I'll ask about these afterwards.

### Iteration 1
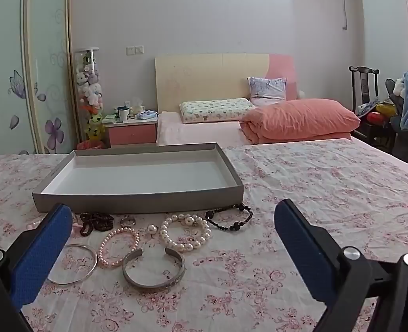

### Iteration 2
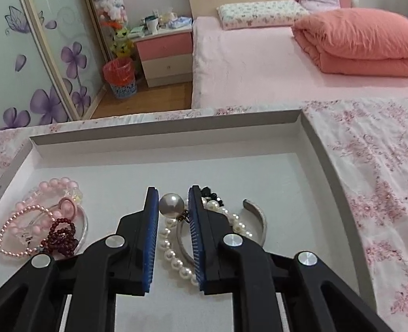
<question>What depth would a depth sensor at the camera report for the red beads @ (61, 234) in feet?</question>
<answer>0.6 feet</answer>
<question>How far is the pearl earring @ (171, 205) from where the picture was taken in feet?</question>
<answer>0.4 feet</answer>
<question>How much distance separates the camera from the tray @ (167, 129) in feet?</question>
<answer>0.8 feet</answer>
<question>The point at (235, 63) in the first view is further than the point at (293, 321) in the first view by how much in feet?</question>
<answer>7.0 feet</answer>
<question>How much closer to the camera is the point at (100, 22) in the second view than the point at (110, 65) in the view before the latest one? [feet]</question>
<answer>1.8 feet</answer>
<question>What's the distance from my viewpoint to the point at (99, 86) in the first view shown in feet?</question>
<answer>6.9 feet</answer>
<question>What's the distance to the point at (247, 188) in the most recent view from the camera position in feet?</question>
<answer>0.7 feet</answer>
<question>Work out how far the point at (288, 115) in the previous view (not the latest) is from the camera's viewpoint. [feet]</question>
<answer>4.4 feet</answer>
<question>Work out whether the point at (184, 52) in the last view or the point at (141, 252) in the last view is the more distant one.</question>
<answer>the point at (184, 52) in the last view</answer>
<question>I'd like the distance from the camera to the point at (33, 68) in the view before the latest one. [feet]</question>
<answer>4.5 feet</answer>
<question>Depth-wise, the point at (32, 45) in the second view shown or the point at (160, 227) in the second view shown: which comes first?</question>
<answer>the point at (160, 227) in the second view shown</answer>
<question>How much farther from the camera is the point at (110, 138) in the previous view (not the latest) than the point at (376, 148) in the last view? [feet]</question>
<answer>6.2 feet</answer>
